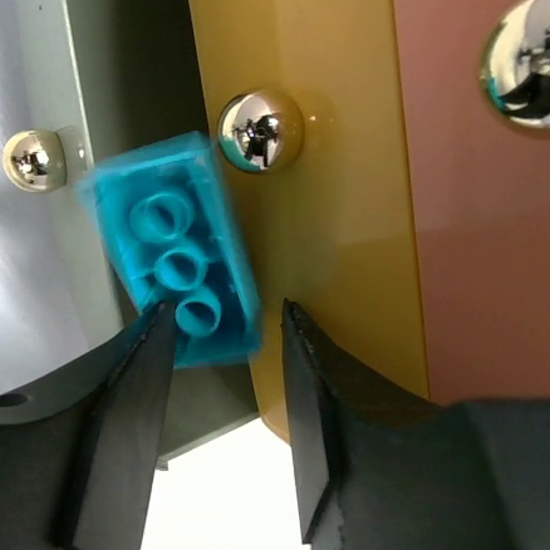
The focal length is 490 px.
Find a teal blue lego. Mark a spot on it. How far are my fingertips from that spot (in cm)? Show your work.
Where the fingertips would meet: pixel (228, 313), depth ≈ 14.9 cm
Teal blue lego: pixel (155, 200), depth ≈ 12.4 cm
Forward = object depth − fingertip depth = 12.4 − 14.9 = -2.5 cm
Right of the fingertips ≈ -1.7 cm
Down from the fingertips ≈ -3.1 cm
Distance = √(forward² + right² + down²) = √((-2.5)² + (-1.7)² + (-3.1)²) = 4.3 cm
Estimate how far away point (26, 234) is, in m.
0.226
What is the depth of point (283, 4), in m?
0.118
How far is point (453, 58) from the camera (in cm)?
8.7
